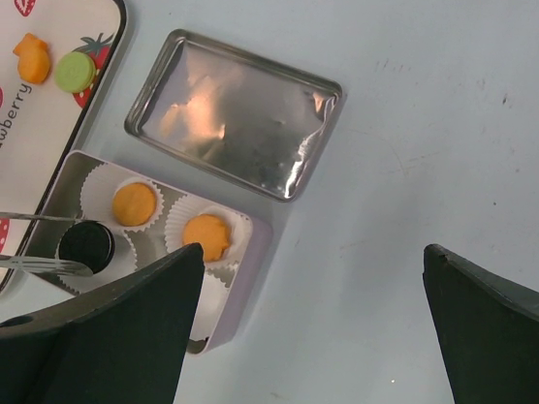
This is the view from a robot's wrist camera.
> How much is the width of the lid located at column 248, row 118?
12 centimeters
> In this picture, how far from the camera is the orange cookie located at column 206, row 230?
33 centimeters
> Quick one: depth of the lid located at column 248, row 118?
36 centimeters
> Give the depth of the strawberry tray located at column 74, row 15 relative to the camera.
41 centimeters
